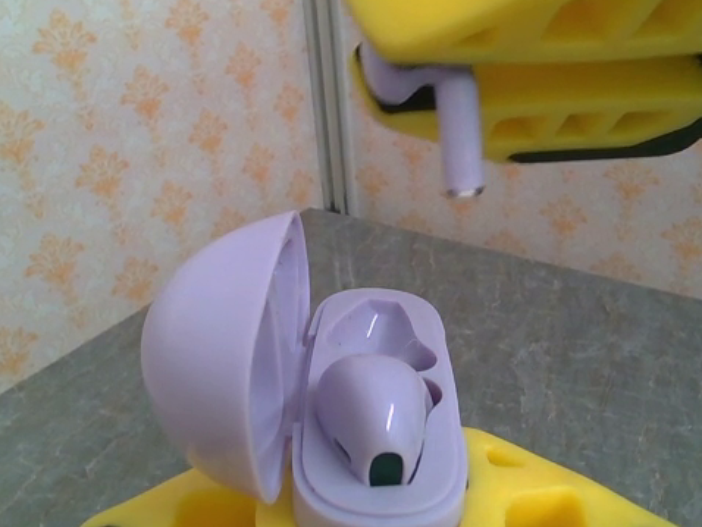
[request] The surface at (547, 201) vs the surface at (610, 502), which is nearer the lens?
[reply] The surface at (610, 502)
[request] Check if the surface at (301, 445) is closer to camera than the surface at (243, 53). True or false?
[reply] True
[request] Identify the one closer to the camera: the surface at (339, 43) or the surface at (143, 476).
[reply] The surface at (143, 476)
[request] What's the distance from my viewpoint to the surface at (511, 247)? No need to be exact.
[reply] About 765 mm
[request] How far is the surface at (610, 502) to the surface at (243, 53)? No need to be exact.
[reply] About 705 mm
